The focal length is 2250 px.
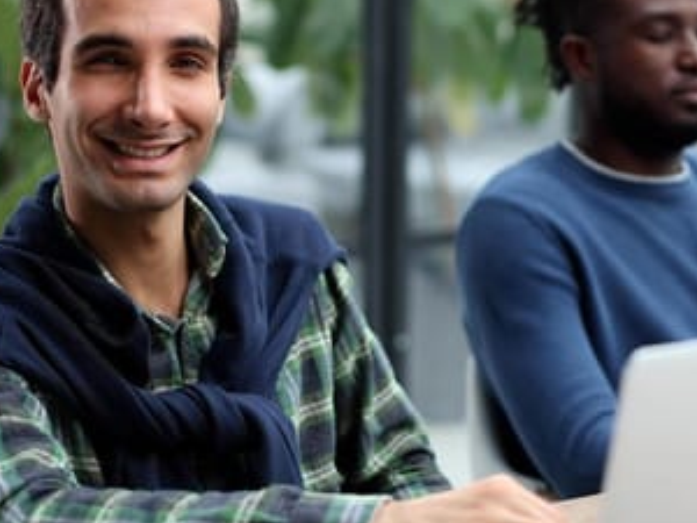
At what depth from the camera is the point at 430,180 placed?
392 centimetres

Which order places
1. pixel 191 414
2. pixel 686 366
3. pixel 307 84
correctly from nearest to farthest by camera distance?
pixel 686 366
pixel 191 414
pixel 307 84

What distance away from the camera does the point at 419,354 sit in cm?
395

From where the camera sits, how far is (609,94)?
9.19 ft

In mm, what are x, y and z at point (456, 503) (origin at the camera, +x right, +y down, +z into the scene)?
(76, 170, 1583)

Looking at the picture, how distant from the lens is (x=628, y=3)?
2.82 m

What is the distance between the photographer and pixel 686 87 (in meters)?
2.78

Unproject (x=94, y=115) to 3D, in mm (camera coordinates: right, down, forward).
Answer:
(-210, -121, 1878)

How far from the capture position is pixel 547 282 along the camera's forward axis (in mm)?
2611

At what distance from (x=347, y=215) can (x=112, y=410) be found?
6.69 ft

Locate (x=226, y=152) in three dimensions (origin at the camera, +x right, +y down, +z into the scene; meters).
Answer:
(-0.20, -0.18, 3.73)

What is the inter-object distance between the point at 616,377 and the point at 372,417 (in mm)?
635

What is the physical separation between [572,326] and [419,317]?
53.4 inches

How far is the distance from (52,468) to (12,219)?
290 mm

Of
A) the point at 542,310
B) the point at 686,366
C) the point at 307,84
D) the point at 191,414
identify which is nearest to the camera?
the point at 686,366

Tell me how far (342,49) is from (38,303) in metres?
1.99

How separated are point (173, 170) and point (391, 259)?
6.55 feet

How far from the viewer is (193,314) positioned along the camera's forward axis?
1.95 m

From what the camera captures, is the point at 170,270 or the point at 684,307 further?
the point at 684,307

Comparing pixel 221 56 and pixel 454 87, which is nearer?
pixel 221 56

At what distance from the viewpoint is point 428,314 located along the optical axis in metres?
3.95

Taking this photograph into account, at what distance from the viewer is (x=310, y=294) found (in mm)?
2071

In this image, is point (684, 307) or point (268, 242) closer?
point (268, 242)
